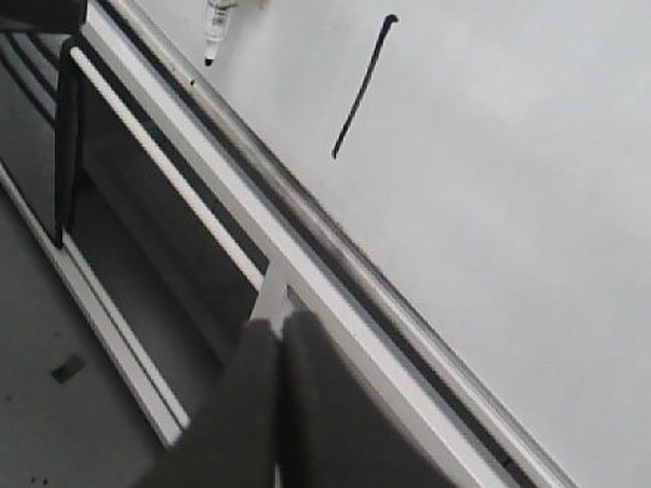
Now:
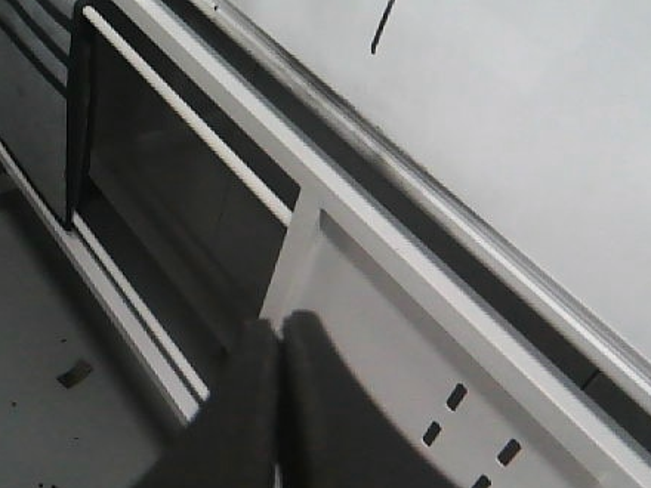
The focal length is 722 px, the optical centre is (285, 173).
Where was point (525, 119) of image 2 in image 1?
[468, 248]
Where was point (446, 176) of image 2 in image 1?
[398, 281]
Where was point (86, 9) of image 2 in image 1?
[73, 50]
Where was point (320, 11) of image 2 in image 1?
[287, 108]
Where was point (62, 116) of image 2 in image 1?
[51, 145]
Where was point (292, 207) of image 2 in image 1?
[263, 273]
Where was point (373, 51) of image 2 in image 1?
[334, 156]
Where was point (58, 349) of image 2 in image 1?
[52, 343]
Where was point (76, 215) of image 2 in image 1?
[65, 234]
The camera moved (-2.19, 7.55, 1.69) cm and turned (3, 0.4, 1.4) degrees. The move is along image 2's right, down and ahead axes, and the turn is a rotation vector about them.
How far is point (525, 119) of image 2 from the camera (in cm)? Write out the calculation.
In image 1: (468, 248)
Lens distortion: small
Without the rotation = (468, 248) rotated by (-3, -0.4, -1.4) degrees = (466, 282)
Parallax in y = 282 - 119 = 163 px
Pixels from centre = 282 - 173 = 109 px
Depth = (focal length × move down - pixels from centre × move ahead) / parallax = (722 × 7.55 - 109 × 1.69) / 163 = (5451.1 - 184.21) / 163 = 5266.89 / 163 = 32.3 cm
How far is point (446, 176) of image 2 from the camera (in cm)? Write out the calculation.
In image 1: (398, 281)
Lens distortion: small
Without the rotation = (398, 281) rotated by (-3, -0.4, -1.4) degrees = (397, 317)
Parallax in y = 317 - 176 = 141 px
Pixels from centre = 317 - 173 = 144 px
Depth = (focal length × move down - pixels from centre × move ahead) / parallax = (722 × 7.55 - 144 × 1.69) / 141 = (5451.1 - 243.36) / 141 = 5207.74 / 141 = 36.9 cm
